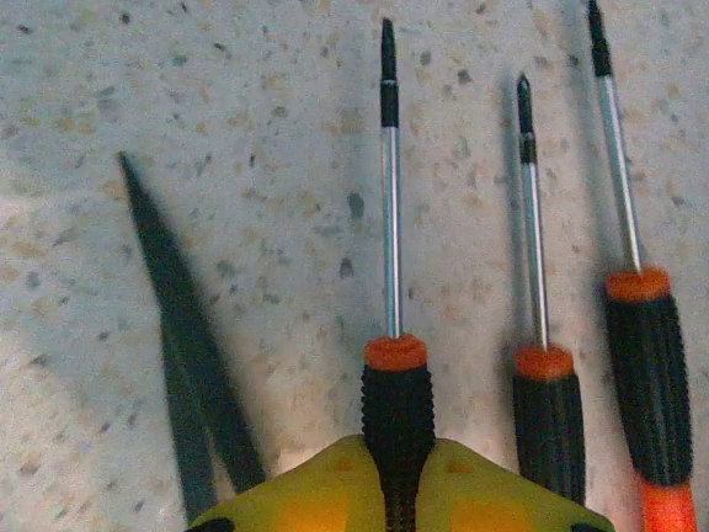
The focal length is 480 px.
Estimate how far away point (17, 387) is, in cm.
9.0
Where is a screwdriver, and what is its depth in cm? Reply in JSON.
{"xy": [644, 329], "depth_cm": 9.0}
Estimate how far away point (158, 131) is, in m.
0.081
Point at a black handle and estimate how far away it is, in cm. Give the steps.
Location: (548, 407)
Edge pixels: (517, 442), (582, 438)
Size in pixels = √((582 − 517)² + (442 − 438)²) = 65 px
Real size ≈ 1.3 cm
Depth = focal length × real size ÷ size in pixels = 480 × 1.3 ÷ 65 = 9.6 cm
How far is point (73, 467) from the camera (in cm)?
9.5
